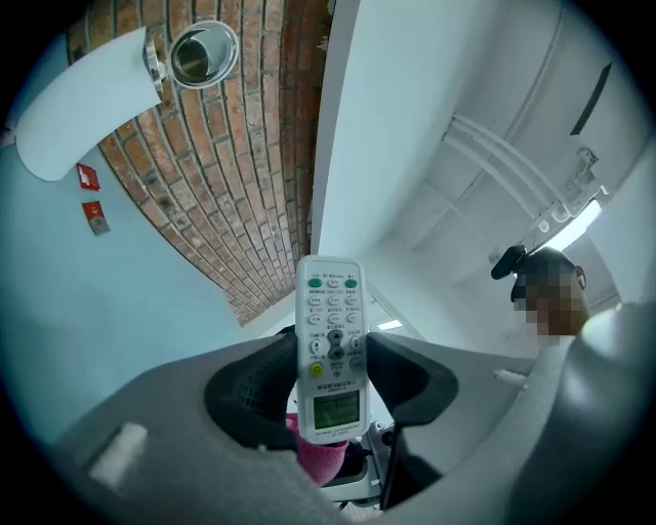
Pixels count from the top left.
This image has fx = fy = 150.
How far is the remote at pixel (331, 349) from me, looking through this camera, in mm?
84 millimeters

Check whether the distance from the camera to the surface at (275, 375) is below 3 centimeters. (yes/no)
no

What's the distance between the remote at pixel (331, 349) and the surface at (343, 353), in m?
0.008 meters

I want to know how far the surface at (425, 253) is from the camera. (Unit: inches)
95.9 inches

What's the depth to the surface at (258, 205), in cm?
62.4 centimeters

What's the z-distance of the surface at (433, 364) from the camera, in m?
0.048 meters

